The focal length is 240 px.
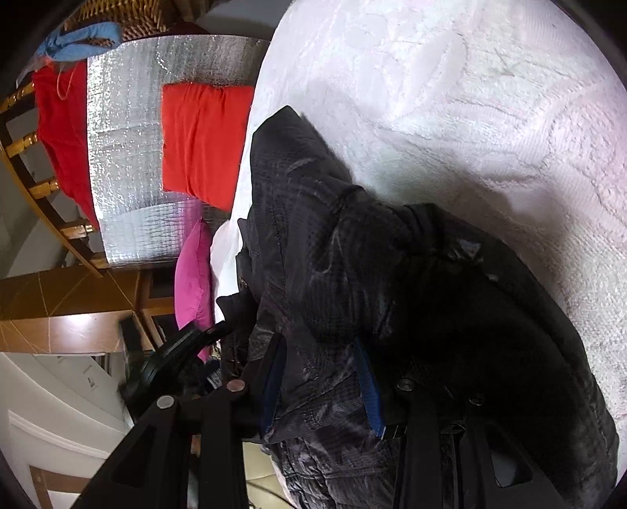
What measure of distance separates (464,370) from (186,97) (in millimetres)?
839

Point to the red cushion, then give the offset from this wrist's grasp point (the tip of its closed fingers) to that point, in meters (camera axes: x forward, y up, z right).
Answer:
(204, 141), offset (0.436, 0.425, -0.328)

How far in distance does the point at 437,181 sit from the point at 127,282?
129.0 cm

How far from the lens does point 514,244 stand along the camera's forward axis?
0.07 m

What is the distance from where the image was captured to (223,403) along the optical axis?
6.7 centimetres

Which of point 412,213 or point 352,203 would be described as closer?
point 412,213

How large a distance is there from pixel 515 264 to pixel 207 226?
0.92 meters

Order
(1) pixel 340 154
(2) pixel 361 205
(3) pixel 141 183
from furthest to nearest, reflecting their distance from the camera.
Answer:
1. (3) pixel 141 183
2. (1) pixel 340 154
3. (2) pixel 361 205

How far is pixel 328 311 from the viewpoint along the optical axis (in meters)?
0.13

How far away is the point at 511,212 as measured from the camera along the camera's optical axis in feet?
0.22

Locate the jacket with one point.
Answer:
(313,219)

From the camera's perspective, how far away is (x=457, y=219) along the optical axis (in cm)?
8.7

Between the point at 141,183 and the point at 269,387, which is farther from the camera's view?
the point at 141,183

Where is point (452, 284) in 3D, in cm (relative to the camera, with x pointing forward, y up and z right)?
(9.2, -0.4, 5.8)

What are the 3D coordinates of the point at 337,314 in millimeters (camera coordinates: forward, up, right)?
(126, -21, 11)

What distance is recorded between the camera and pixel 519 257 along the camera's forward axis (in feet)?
0.22

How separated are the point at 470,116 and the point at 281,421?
0.22 meters

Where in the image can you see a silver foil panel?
(125, 148)

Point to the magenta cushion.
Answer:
[194,274]

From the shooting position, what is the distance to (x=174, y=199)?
82.1 cm

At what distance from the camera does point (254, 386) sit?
0.08m
